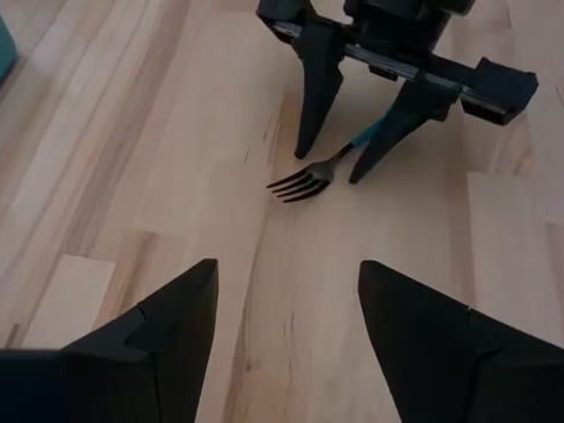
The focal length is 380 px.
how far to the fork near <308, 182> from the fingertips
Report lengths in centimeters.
It measures 17.0cm.
